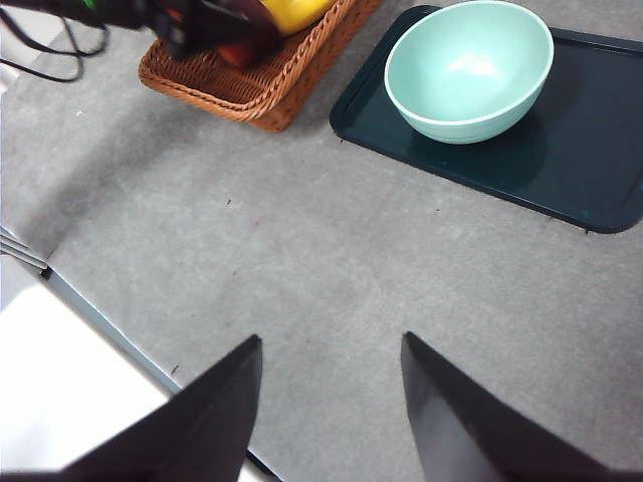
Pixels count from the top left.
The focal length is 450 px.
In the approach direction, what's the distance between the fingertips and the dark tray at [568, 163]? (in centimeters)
22.8 centimeters.

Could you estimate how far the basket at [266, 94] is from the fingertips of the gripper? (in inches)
12.3 inches.

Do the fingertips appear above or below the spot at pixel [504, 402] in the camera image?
Above.

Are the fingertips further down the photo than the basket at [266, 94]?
Yes.

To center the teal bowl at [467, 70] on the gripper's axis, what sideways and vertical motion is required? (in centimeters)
Right by 11.8 centimeters, then up by 6.6 centimeters.

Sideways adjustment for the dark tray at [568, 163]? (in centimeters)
Right by 17.5 centimeters.

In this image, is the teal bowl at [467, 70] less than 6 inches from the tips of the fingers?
No.

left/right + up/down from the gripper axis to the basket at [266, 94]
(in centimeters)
Left by 5.4 centimeters, then up by 4.7 centimeters.

